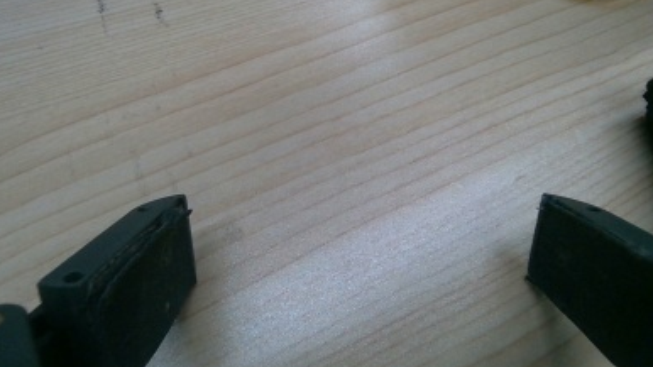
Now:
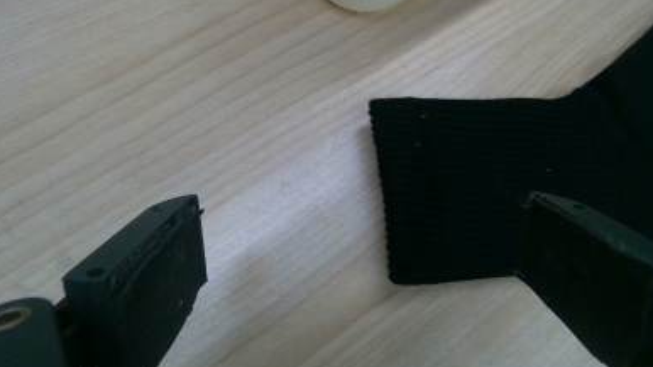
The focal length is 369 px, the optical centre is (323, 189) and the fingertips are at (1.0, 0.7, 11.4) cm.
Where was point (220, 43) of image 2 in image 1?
[427, 17]
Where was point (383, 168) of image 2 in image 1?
out of view
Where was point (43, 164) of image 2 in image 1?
[221, 117]
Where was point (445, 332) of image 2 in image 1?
out of view
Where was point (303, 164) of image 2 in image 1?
[543, 156]
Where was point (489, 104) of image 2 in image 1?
out of view
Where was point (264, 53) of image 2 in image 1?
[480, 31]
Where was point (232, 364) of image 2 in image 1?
out of view
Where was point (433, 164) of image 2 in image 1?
out of view
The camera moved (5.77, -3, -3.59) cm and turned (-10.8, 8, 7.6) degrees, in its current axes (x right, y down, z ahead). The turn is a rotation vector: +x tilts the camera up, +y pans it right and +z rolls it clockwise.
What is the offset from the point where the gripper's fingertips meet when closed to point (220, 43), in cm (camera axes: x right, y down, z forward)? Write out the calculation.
Same point in image 1: (427, 17)
Lens distortion: small
Without the rotation = (427, 17) rotated by (10.8, -8, -7.6) degrees = (352, -81)
Disparity in x = 352 - 220 = 132 px
Pixels from centre = 352 - 323 = 29 px
Depth = (focal length · move right - pixels from centre · move ahead) / disparity = (369 · 5.77 - 29 · (-3.59)) / 132 = (2129.13 - (-104.11)) / 132 = 2233.24 / 132 = 16.9 cm
Right of the camera = (x - centre x) · depth / focal length = (220 - 323) · 16.9 / 369 = -4.7 cm
Down from the camera = (y - centre y) · depth / focal length = (43 - 189) · 16.9 / 369 = -6.7 cm
Offset = (right, down, depth) - fingertips = (-4.7, -6.7, 16.9) - (1.0, 0.7, 11.4) = (-5.7, -7.4, 5.5) cm
Between the fingers? no
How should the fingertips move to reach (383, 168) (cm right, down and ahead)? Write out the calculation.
Same point in image 1: out of view, so can't triangulate
Depth ≈ 14.9 cm
Right of the camera = (x - centre x) · depth / focal length = (383 - 323) · 14.9 / 369 = 2.4 cm
Down from the camera = (y - centre y) · depth / focal length = (168 - 189) · 14.9 / 369 = -0.8 cm
Offset = (right, down, depth) - fingertips = (2.4, -0.8, 14.9) - (1.0, 0.7, 11.4) = (1.4, -1.5, 3.5) cm
Between the fingers? no
